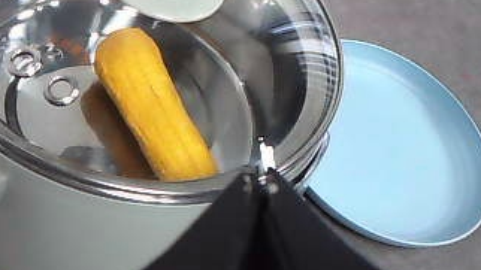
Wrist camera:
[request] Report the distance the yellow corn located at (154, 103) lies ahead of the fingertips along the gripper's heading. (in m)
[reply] I'd say 0.257 m.
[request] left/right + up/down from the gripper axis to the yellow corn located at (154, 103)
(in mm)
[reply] It's 63 mm to the left and 101 mm down.
